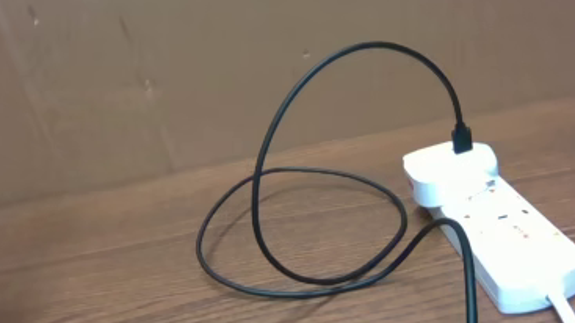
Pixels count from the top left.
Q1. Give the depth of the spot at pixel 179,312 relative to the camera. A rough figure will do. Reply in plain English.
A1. Relative to the camera, the spot at pixel 179,312 sits at a depth of 39 cm.

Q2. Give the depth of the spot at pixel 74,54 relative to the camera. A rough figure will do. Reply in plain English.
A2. Relative to the camera, the spot at pixel 74,54 sits at a depth of 58 cm.

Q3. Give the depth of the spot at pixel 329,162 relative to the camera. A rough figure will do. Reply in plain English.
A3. Relative to the camera, the spot at pixel 329,162 sits at a depth of 57 cm.

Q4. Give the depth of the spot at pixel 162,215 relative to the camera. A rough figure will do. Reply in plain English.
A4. Relative to the camera, the spot at pixel 162,215 sits at a depth of 55 cm.

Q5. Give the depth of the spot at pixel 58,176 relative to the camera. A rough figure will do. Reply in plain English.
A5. Relative to the camera, the spot at pixel 58,176 sits at a depth of 65 cm.

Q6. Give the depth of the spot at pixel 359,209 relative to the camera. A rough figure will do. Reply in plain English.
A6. Relative to the camera, the spot at pixel 359,209 sits at a depth of 47 cm.

